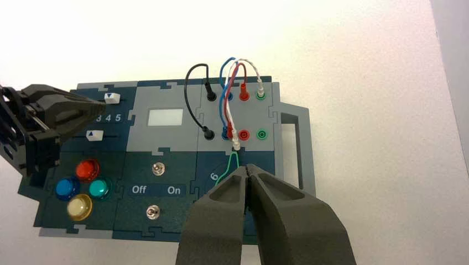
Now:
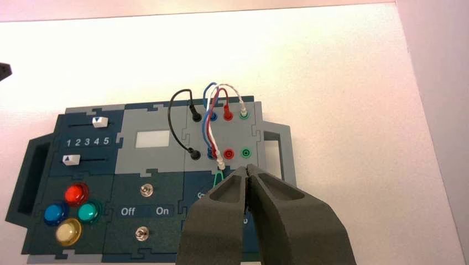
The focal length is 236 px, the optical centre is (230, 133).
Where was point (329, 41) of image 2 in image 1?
[351, 23]
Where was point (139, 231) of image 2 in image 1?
[150, 209]
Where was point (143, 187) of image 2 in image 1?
[155, 165]
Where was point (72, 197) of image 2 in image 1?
[84, 173]
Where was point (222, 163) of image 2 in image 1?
[238, 143]
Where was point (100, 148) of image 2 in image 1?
[112, 125]
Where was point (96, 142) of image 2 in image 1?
[108, 118]
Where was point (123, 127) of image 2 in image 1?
[135, 105]
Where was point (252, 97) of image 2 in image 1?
[270, 77]
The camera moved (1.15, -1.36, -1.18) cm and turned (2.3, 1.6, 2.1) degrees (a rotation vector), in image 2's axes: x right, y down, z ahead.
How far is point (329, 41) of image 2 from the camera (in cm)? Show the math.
In image 1: (351, 23)
Lens distortion: small
Without the rotation = (351, 23) rotated by (-2.3, -1.6, -2.1) degrees = (337, 32)
Shift in y = 32 - 41 = -9 px, too small to triangulate
Depth ≈ 46.8 cm
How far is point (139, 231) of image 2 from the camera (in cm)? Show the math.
In image 1: (150, 209)
Lens distortion: small
Without the rotation = (150, 209) rotated by (-2.3, -1.6, -2.1) degrees = (144, 224)
Shift in y = 224 - 231 = -7 px, too small to triangulate
Depth ≈ 29.1 cm
